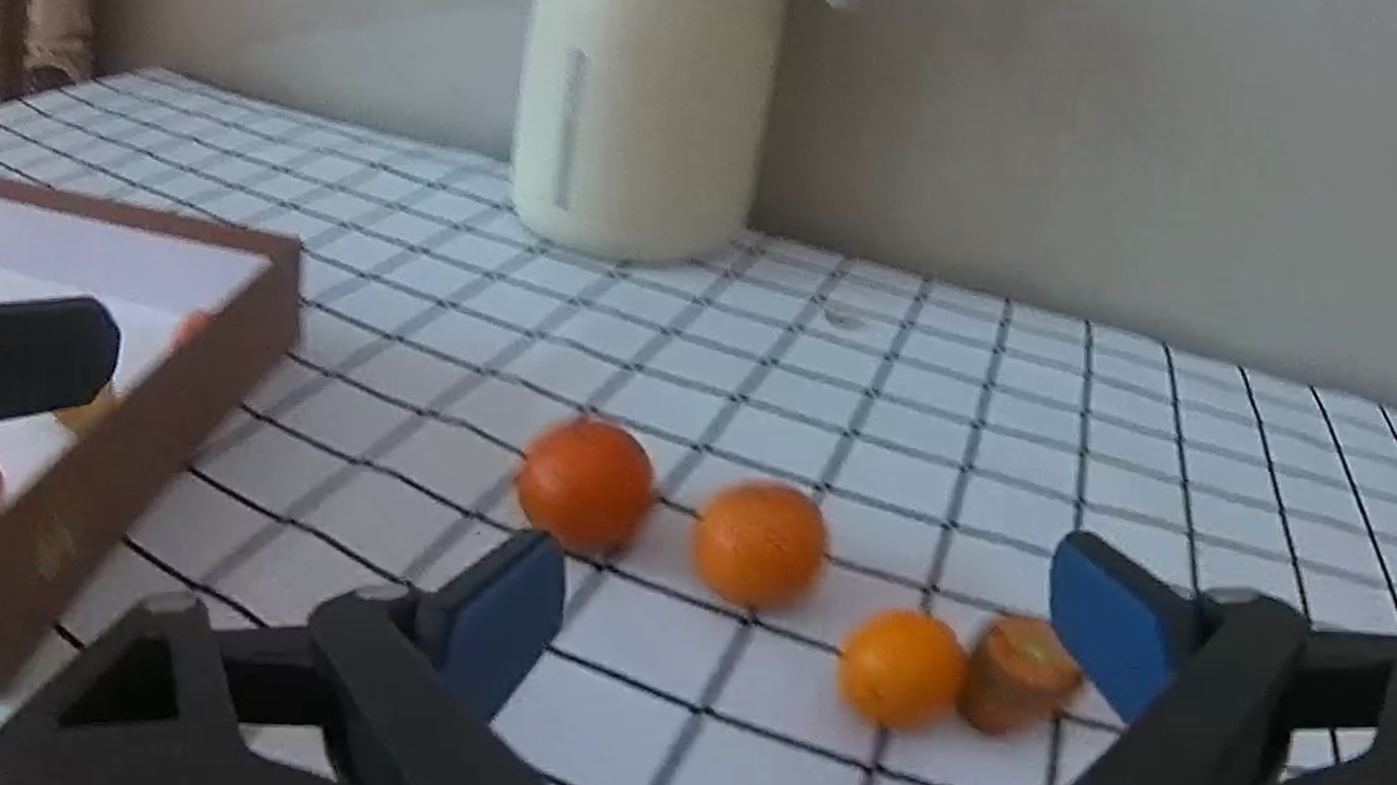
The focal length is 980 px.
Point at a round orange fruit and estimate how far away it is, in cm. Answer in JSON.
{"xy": [585, 485], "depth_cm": 28.2}
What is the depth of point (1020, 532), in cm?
35.2
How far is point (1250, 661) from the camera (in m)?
0.08
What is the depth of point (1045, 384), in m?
0.47
